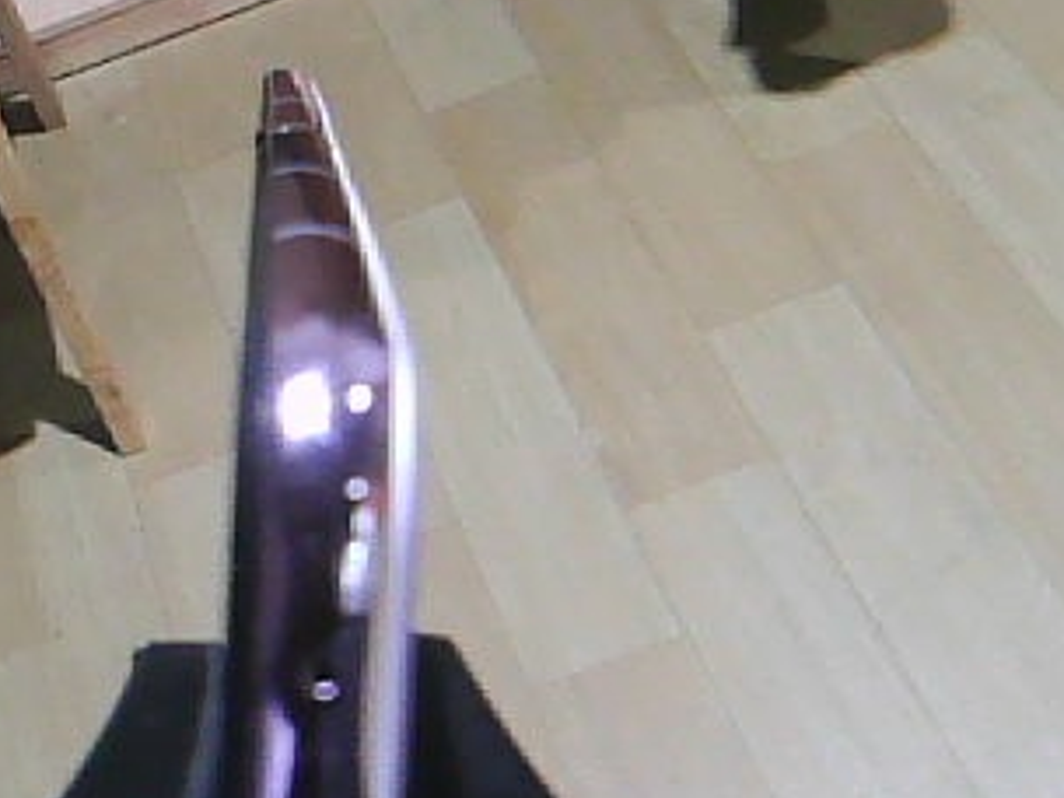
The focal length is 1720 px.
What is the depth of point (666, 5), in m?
1.707
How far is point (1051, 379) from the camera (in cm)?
135.5
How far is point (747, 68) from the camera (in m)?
1.631
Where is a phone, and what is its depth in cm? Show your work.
Position in the image: (330, 407)
Edges: (229, 649), (408, 658)
Apparent span = √((408 − 229)² + (658 − 649)²) = 179 px
True span ≈ 1.1 cm
Distance from the camera = focal length × true span / apparent span = 1720 × 1.1 / 179 = 10.6 cm
